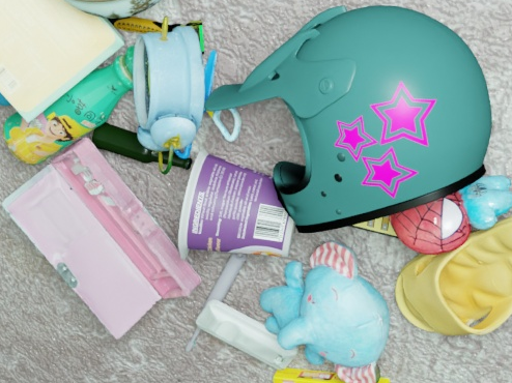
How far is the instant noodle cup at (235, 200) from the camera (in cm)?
109.5
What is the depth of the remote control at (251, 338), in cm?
122.1
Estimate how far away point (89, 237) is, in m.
1.12
